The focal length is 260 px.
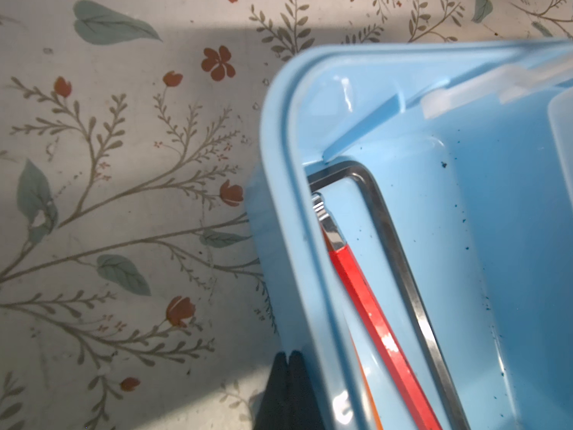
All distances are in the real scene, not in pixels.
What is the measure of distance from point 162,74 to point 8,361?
0.120 metres

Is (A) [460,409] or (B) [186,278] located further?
(A) [460,409]

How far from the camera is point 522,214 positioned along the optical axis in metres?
0.143

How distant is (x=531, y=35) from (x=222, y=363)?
13.12 inches

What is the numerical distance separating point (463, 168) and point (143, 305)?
0.614 ft

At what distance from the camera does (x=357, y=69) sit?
3.35 inches

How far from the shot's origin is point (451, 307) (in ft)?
0.504

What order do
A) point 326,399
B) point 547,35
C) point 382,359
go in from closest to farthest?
point 326,399 < point 382,359 < point 547,35

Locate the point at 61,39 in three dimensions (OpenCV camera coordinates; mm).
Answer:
(-92, -67, 107)

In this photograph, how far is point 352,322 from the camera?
0.433 feet

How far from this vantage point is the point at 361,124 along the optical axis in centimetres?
11.9

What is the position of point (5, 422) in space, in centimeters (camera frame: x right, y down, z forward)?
(-9.8, 6.7, 8.9)

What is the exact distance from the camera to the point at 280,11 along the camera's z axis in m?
0.143

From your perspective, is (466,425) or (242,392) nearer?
(242,392)

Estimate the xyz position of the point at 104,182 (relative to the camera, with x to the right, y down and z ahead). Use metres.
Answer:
(-0.075, -0.012, 0.107)

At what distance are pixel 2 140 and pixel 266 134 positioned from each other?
106 mm

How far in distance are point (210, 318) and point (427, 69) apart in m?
0.126

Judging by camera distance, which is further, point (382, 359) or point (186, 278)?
point (382, 359)

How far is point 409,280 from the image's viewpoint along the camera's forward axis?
14.1 centimetres

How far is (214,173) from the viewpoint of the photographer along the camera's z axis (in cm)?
12.2

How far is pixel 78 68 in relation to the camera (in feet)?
0.354

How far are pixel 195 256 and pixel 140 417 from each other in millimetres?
62

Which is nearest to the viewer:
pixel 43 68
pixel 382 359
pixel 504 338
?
pixel 43 68
